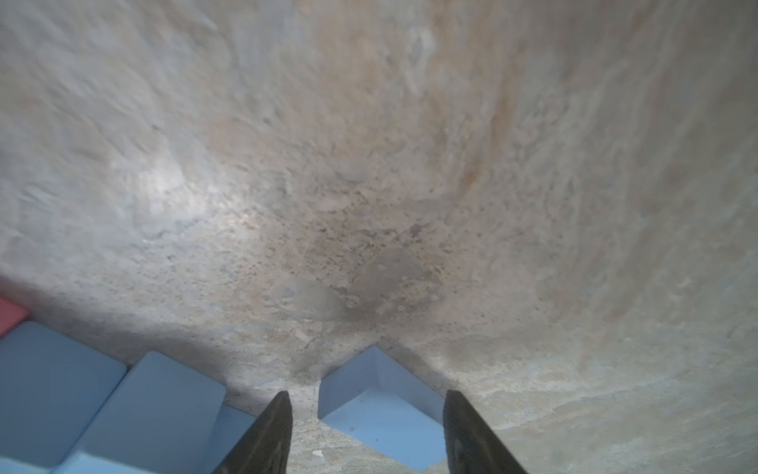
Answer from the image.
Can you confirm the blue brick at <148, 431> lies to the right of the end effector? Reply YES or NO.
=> NO
